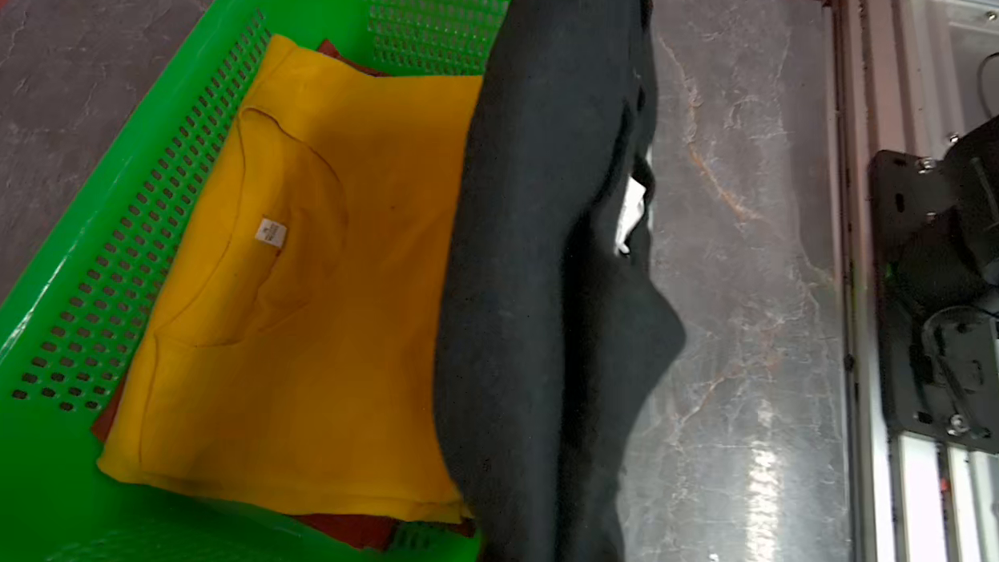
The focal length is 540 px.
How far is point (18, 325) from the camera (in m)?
0.252
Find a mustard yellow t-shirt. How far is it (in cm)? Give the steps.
Position in the image: (283, 369)
Endpoints: (276, 511), (366, 75)
Size in the image = √((366 - 276)² + (511 - 75)²) = 445 px
Physical size ≈ 26.5 cm
Depth = focal length · physical size / size in the image = 540 · 26.5 / 445 = 32.2 cm
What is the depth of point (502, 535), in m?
0.073
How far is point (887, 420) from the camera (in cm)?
34.1
